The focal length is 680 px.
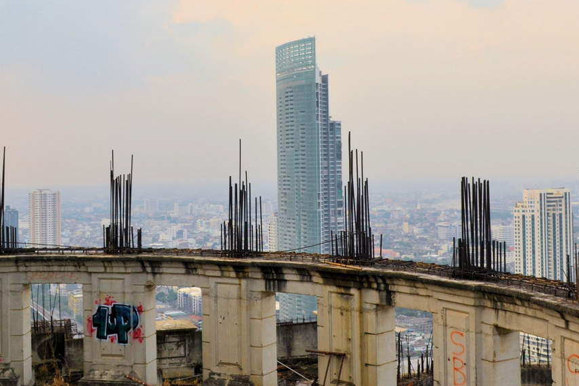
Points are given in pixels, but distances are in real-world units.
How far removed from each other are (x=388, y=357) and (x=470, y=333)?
3.59m

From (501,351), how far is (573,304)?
3.13 meters

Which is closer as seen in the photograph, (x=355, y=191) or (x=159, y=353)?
(x=355, y=191)

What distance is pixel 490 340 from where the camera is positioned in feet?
52.5

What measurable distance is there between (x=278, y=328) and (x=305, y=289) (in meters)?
7.05

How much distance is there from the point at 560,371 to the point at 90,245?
18104 mm

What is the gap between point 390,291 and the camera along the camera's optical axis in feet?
60.4

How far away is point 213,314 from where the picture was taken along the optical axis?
2232 centimetres

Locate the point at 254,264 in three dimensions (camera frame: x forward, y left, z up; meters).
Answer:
(21.27, 1.06, -2.18)

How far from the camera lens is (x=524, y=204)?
40.5 m

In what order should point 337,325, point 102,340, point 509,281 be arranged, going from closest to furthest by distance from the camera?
point 509,281 → point 337,325 → point 102,340

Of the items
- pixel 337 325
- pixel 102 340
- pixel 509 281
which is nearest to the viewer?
pixel 509 281

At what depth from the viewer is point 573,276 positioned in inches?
766

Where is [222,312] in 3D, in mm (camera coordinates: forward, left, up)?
(22144, 2117, -3801)

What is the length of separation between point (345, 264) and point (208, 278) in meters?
4.73

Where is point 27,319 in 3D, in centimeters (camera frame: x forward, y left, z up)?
(2418, 905, -436)

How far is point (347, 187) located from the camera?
21.2m

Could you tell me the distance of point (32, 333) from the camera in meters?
26.0

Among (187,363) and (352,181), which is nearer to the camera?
(352,181)

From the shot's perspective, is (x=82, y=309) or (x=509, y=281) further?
(x=82, y=309)

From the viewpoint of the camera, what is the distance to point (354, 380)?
19525 millimetres

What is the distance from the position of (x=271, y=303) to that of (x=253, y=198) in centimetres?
515

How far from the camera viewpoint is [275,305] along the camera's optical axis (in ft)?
71.7
